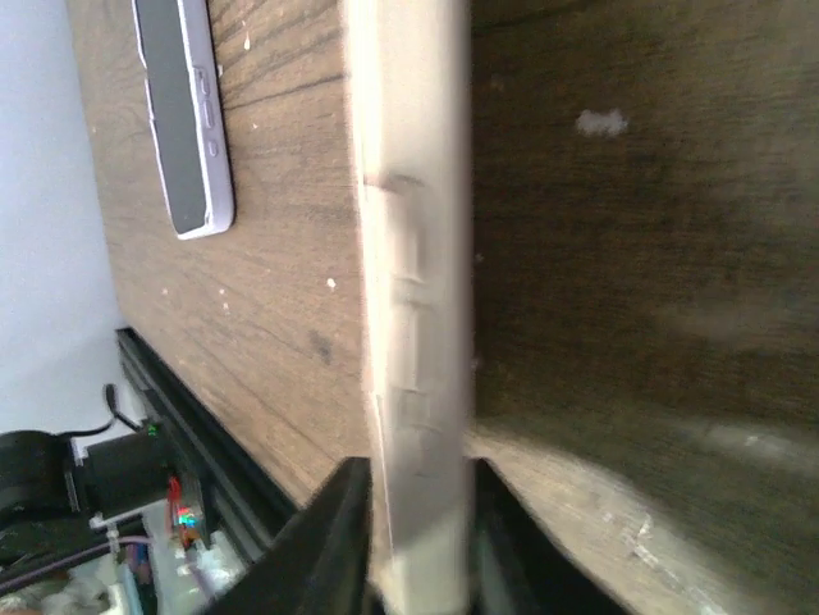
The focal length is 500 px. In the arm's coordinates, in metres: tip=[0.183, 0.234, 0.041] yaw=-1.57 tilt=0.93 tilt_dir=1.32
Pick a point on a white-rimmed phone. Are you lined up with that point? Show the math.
White-rimmed phone: at (174, 44)
Spot straight below the gripper: (522, 440)
Offset right in the image ≈ -0.194 m
Offset up in the image ≈ 0.120 m
Image right, in the arm's axes = (cos(yaw), sin(yaw)) = (cos(-1.57), sin(-1.57)) = (0.001, -1.000)
Image up, in the arm's axes = (-sin(yaw), cos(yaw)) = (1.000, 0.001)
Move = offset right × image right + offset up × image up = -0.194 × (0.001, -1.000) + 0.120 × (1.000, 0.001) = (0.120, 0.194) m
Goal = tip + move = (0.183, 0.234) + (0.120, 0.194) = (0.303, 0.428) m
Distance to move = √(0.120² + 0.194²) = 0.228 m
Lined up (within 0.02 m)? 0.228 ≥ 0.02, so no
